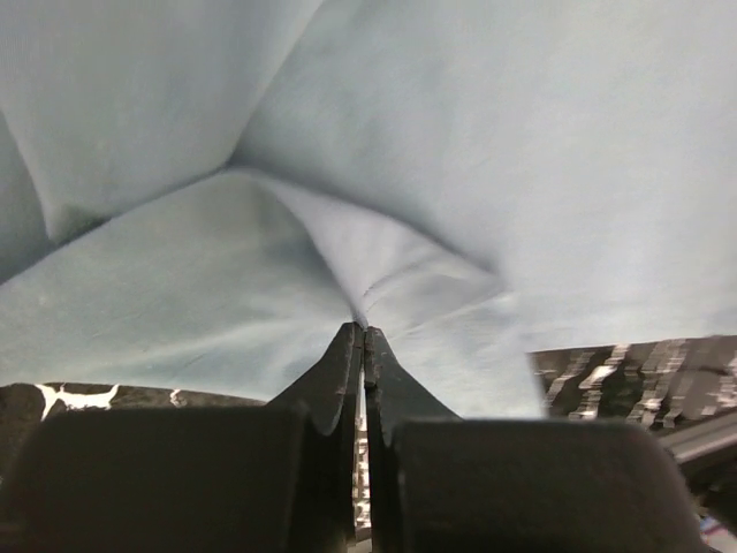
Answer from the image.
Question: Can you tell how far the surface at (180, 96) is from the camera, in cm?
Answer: Roughly 13.5 centimeters

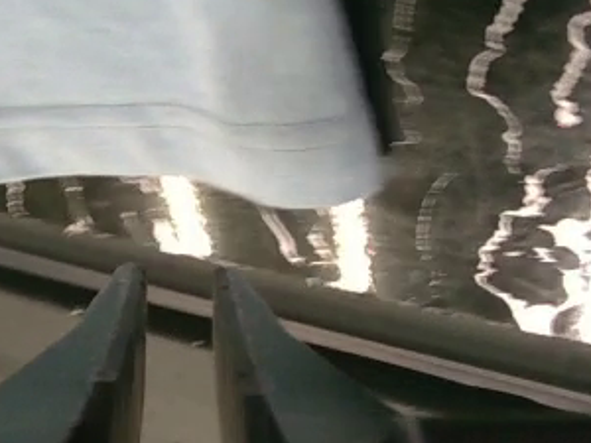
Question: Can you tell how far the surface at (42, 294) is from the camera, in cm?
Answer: Roughly 28.7 centimeters

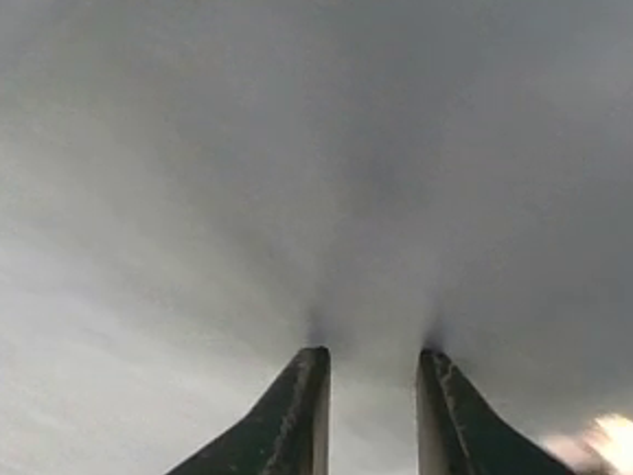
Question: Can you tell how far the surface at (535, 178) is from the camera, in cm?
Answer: Roughly 12.4 centimeters

